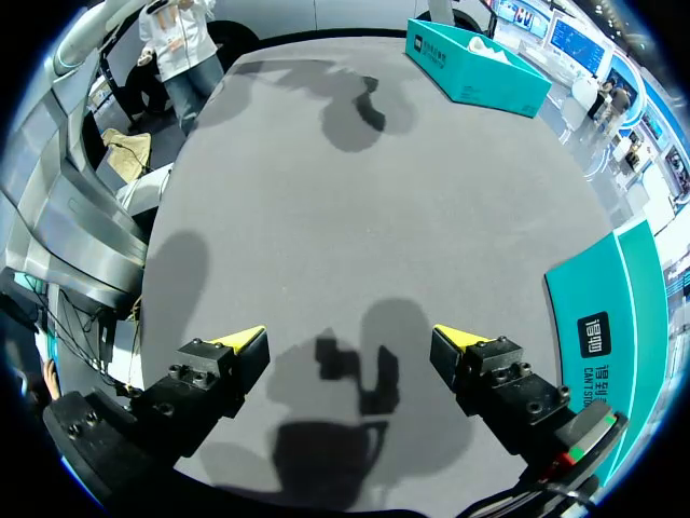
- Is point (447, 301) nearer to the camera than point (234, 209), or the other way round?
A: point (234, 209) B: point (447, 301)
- B
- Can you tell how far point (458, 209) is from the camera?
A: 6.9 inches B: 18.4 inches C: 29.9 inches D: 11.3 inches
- D
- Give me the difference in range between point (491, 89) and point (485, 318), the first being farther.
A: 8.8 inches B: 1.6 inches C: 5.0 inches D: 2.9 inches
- C
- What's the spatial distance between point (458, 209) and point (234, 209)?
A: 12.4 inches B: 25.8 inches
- A
